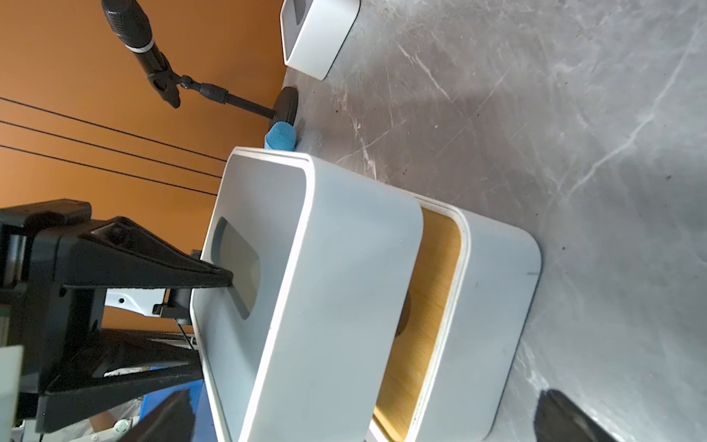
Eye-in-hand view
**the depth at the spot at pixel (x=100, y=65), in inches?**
25.1 in

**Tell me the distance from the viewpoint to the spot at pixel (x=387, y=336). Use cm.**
16.0 cm

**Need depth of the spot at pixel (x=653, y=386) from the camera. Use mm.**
142 mm

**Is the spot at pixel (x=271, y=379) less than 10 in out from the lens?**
Yep

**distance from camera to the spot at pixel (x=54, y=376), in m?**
0.181 m

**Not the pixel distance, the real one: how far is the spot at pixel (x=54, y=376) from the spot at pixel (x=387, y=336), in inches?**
6.6 in

